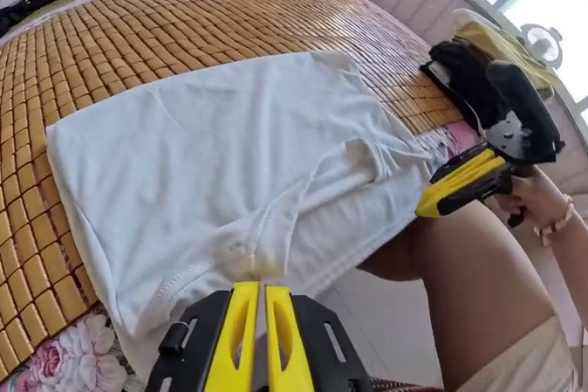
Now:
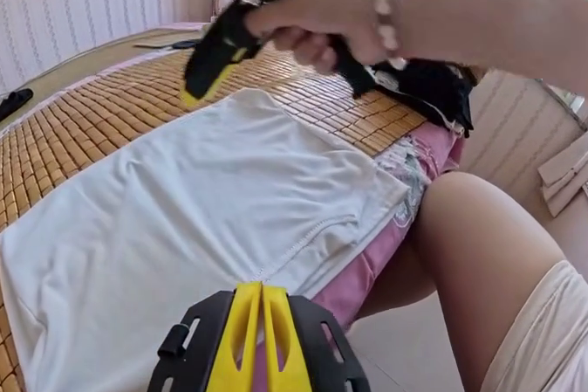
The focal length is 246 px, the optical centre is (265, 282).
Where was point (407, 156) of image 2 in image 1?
[440, 144]
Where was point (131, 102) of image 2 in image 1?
[199, 14]
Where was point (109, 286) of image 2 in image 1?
[189, 172]
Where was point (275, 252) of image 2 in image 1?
[332, 183]
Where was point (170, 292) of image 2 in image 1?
[247, 190]
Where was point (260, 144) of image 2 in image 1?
[329, 92]
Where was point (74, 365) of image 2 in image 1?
[145, 235]
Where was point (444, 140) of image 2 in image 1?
[473, 141]
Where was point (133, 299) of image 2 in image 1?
[213, 188]
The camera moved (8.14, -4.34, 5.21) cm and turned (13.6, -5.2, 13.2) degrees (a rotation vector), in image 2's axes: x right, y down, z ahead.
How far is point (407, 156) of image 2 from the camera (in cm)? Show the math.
Same point in image 1: (440, 144)
Lens distortion: too large to triangulate
Depth: about 40.0 cm
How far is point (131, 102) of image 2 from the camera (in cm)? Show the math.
Same point in image 1: (199, 14)
Lens distortion: too large to triangulate
Depth: about 44.5 cm
